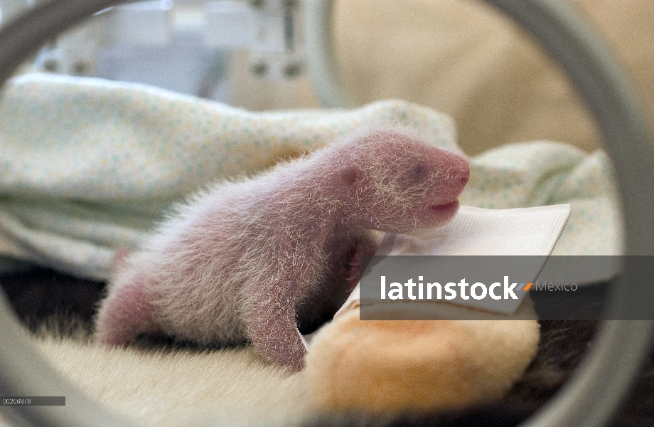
Judging by eye, the newborn panda cub @ (277, 244) is 29.0 cm from the camera.
Judging by eye, the folded paper towel @ (482, 243) is 28.1 cm from the camera.
Judging by eye, pixel (352, 341) is 24.5 cm from the camera.
Judging by eye, pixel (84, 324) is 33.3 cm from the camera.
Judging by eye, pixel (416, 334) is 24.6 cm from the camera.
Judging by eye, pixel (144, 175) is 38.7 cm from the camera.
